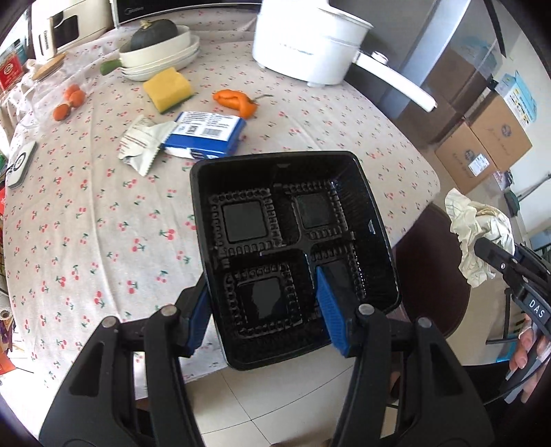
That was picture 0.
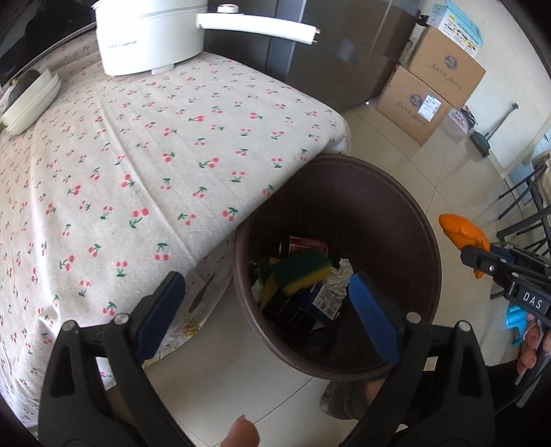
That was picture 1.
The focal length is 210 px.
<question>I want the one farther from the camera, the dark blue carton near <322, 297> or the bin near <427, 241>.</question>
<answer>dark blue carton</answer>
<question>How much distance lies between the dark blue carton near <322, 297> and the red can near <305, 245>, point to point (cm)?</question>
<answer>10.4</answer>
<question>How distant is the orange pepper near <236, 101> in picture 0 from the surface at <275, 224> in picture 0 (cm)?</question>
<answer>21.4</answer>
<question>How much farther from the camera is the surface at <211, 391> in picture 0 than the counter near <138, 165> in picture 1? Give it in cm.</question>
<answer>19.6</answer>
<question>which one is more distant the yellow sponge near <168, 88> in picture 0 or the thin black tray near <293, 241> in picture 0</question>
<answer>yellow sponge</answer>
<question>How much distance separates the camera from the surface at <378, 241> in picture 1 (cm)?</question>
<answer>31.4</answer>
